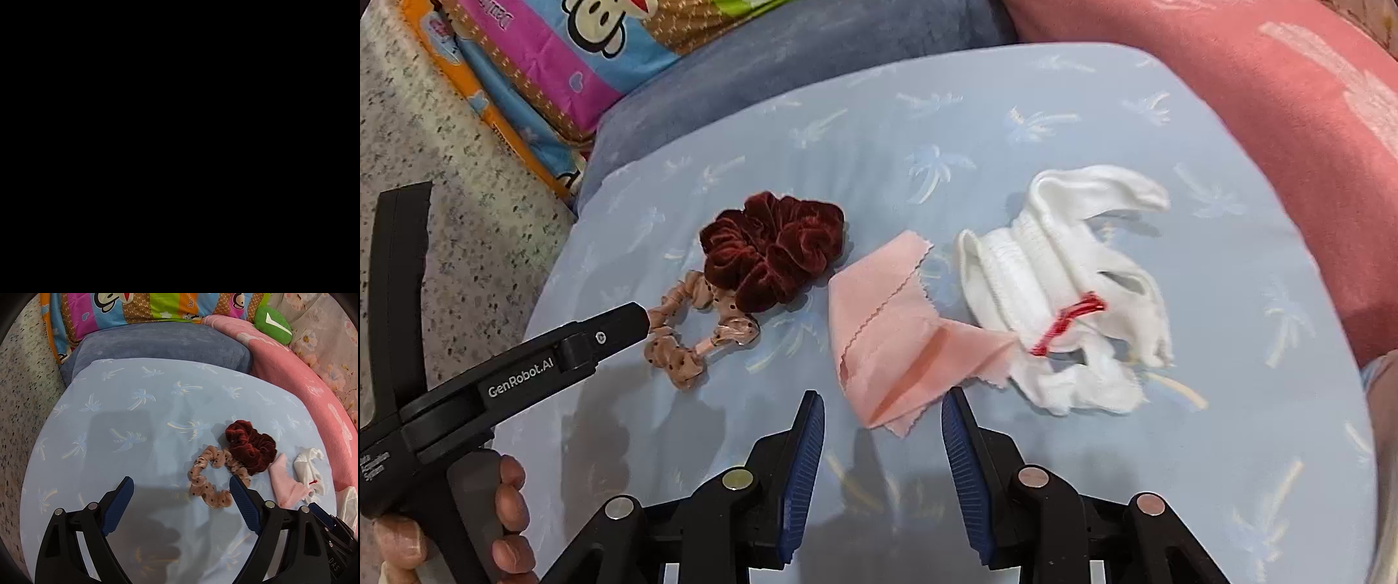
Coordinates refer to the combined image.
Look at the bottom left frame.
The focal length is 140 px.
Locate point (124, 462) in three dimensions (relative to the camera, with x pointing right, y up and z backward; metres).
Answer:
(-0.069, -0.027, -0.152)

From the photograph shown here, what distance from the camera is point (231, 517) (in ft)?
0.436

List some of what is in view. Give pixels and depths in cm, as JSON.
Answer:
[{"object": "beige dotted scrunchie", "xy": [209, 483], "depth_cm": 13.8}, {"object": "dark red velvet scrunchie", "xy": [251, 445], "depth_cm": 14.7}, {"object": "pale blue palm-print pillow", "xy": [125, 418], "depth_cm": 18.4}]

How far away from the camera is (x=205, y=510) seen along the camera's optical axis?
13.5 centimetres

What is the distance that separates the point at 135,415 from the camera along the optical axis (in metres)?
0.189

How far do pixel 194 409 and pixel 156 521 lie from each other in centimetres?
16.2

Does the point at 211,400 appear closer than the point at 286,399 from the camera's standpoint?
Yes

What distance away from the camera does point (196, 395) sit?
0.738 ft

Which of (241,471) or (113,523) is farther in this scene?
(241,471)

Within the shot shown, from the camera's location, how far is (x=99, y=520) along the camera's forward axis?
6.0 cm

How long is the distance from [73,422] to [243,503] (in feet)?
0.816

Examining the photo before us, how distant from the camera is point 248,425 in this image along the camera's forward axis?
0.170 metres

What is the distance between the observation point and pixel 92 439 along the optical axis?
161 millimetres

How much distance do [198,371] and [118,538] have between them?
31.3cm

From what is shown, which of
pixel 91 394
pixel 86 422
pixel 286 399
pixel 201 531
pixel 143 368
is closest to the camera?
pixel 201 531

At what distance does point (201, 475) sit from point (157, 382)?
0.176 meters

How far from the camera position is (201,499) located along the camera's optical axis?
0.141 m

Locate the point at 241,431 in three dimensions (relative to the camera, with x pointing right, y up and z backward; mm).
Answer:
(71, 9, -156)
